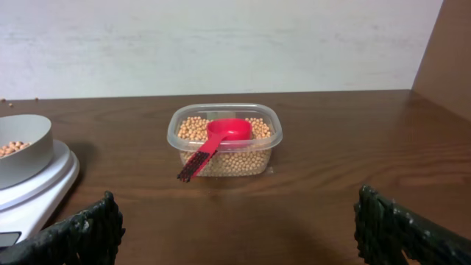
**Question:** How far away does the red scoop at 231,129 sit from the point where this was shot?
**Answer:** around 0.332 metres

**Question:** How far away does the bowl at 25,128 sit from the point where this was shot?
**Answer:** around 0.336 metres

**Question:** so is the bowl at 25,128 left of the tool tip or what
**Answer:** yes

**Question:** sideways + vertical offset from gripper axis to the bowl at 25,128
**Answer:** 0.297 metres left and 0.065 metres down

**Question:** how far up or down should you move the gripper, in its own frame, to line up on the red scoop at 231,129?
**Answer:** 0.064 metres down

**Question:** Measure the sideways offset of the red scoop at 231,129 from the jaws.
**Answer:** 0.004 metres left

